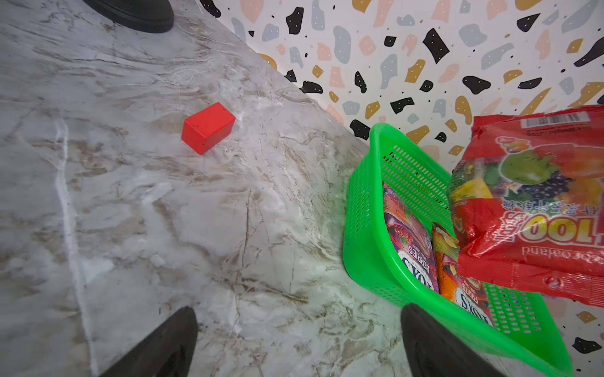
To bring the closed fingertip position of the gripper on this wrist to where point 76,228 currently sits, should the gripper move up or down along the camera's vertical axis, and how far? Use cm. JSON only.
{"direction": "up", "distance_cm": 2.8}

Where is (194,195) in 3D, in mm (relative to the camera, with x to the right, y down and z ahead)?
(-106, 0, 218)

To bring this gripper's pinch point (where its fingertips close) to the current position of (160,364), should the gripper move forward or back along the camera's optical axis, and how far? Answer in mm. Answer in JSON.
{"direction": "back", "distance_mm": 25}

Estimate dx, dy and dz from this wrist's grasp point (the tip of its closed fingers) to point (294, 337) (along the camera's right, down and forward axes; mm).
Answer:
(-4, 76, 108)

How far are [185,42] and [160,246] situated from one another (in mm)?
299

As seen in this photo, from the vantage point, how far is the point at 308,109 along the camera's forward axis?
422mm

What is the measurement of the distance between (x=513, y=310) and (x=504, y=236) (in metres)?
0.261

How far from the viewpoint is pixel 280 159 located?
31.1cm

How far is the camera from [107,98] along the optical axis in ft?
0.709

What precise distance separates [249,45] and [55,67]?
0.316 m

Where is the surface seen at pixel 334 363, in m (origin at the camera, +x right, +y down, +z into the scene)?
(0.036, 0.157, 0.213)

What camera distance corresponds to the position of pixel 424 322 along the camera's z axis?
0.261 feet

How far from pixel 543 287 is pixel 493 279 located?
3.1 cm

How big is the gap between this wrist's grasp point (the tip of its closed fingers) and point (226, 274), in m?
0.124

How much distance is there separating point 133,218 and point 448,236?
0.428 m

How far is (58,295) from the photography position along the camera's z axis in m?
0.138

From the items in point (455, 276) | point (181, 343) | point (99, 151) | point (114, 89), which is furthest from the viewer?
point (455, 276)

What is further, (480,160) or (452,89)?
(452,89)

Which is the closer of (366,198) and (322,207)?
(366,198)

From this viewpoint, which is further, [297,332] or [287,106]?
[287,106]

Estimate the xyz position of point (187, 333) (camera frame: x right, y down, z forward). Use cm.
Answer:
(-4.5, 5.3, 8.7)

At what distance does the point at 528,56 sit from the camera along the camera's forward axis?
35.9 centimetres

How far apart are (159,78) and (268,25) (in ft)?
0.802

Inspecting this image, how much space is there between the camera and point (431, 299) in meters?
0.188

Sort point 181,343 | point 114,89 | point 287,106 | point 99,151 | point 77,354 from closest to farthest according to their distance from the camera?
point 181,343 → point 77,354 → point 99,151 → point 114,89 → point 287,106

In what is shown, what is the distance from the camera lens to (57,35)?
8.58 inches

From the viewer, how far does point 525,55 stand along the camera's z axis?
0.359 meters
